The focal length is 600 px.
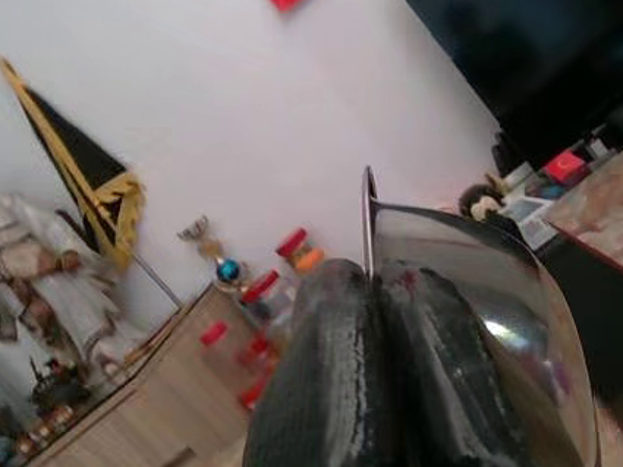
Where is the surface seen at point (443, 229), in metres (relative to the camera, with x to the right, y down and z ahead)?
(0.033, -0.001, 0.149)

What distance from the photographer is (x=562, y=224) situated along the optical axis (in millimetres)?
780

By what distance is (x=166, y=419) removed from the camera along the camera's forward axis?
1126 millimetres

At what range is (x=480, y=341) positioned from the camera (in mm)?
69

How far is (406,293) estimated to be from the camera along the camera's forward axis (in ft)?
0.263

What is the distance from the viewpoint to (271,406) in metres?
0.067

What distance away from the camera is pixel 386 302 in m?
0.083

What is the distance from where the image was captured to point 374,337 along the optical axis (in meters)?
0.073

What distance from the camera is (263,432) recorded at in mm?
65

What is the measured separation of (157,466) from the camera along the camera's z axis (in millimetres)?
1148
